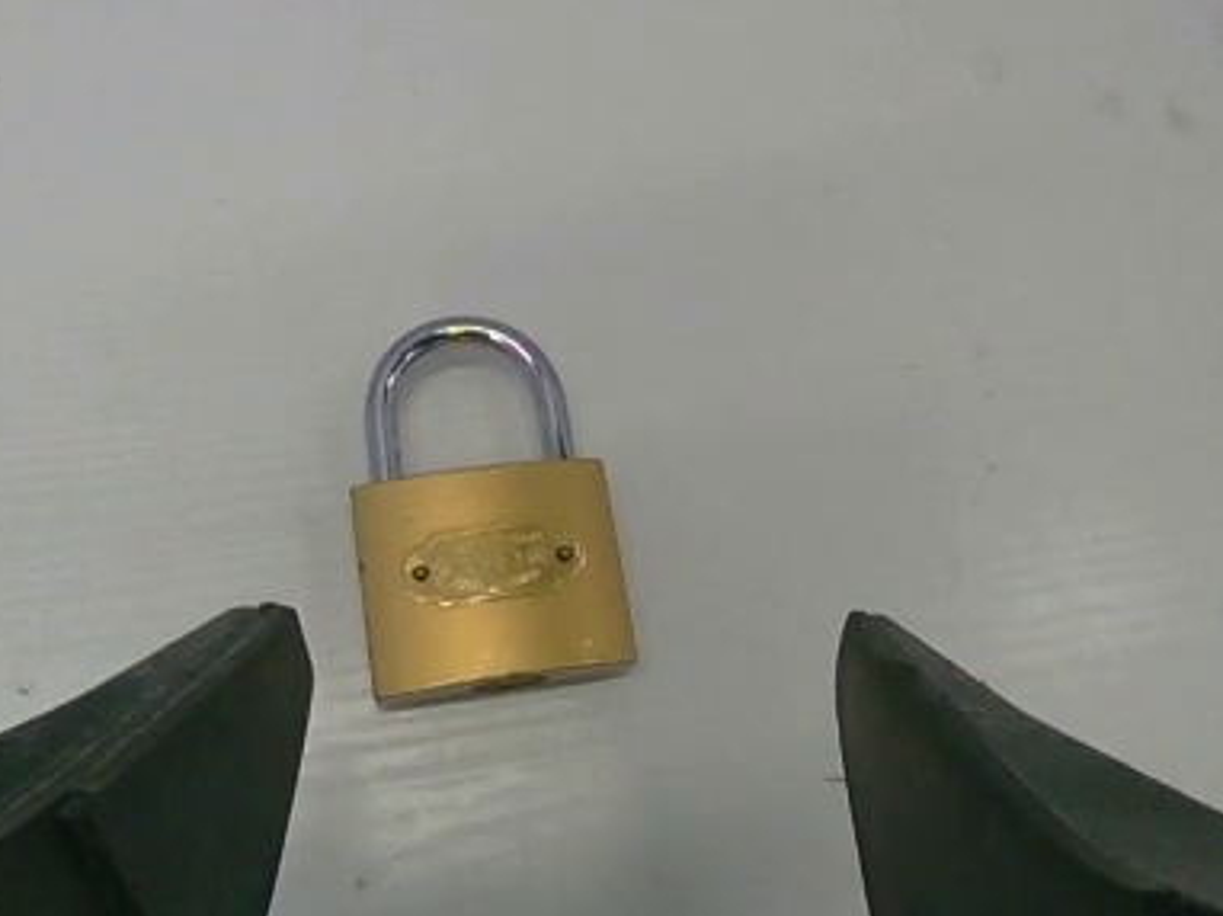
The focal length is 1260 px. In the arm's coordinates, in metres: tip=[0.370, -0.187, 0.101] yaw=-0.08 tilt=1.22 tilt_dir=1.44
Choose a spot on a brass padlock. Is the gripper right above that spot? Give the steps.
Brass padlock: pixel (488, 568)
Where the gripper would land: (509, 734)
Gap right in the picture ≈ -0.006 m
Gap up in the picture ≈ 0.028 m
Picture right, in the arm's axes = (cos(yaw), sin(yaw)) = (cos(-0.08), sin(-0.08)) = (0.997, -0.080)
Picture up, in the arm's axes = (-sin(yaw), cos(yaw)) = (0.080, 0.997)
Move = gap right × picture right + gap up × picture up = -0.006 × (0.997, -0.080) + 0.028 × (0.080, 0.997) = (-0.004, 0.028) m
Goal = tip + move = (0.370, -0.187) + (-0.004, 0.028) = (0.366, -0.159) m
Distance to move = √((-0.004)² + 0.028²) = 0.028 m
Lined up (within 0.02 m)? 0.028 ≥ 0.02, so no
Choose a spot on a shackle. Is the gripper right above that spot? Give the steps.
Shackle: pixel (469, 328)
Where the gripper would land: (509, 734)
Gap right in the picture ≈ -0.012 m
Gap up in the picture ≈ 0.079 m
Picture right, in the arm's axes = (cos(yaw), sin(yaw)) = (cos(-0.08), sin(-0.08)) = (0.997, -0.080)
Picture up, in the arm's axes = (-sin(yaw), cos(yaw)) = (0.080, 0.997)
Move = gap right × picture right + gap up × picture up = -0.012 × (0.997, -0.080) + 0.079 × (0.080, 0.997) = (-0.006, 0.080) m
Goal = tip + move = (0.370, -0.187) + (-0.006, 0.080) = (0.364, -0.107) m
Distance to move = √((-0.006)² + 0.080²) = 0.080 m
Lined up (within 0.02 m)? 0.080 ≥ 0.02, so no
